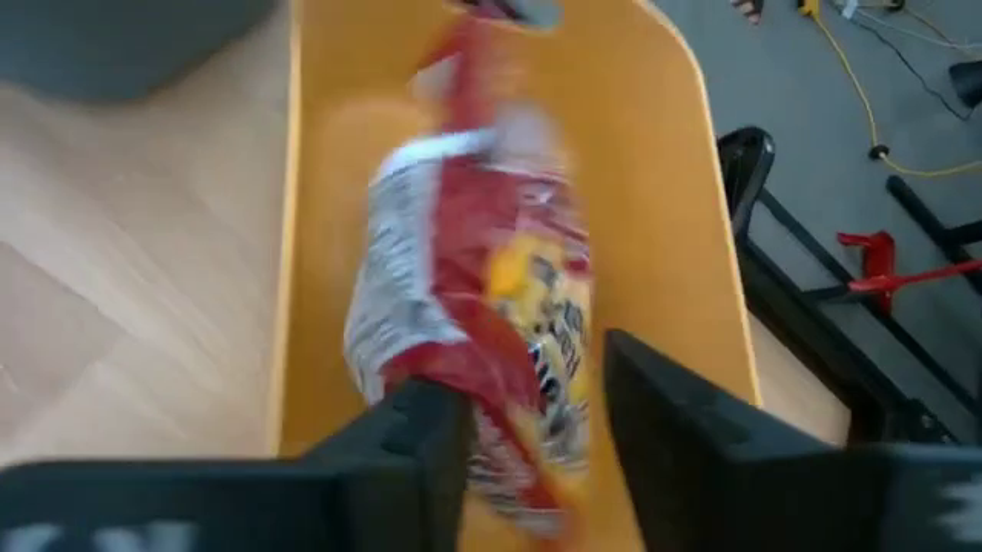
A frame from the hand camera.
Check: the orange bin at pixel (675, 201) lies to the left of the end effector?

No.

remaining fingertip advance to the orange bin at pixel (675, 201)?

93 millimeters.

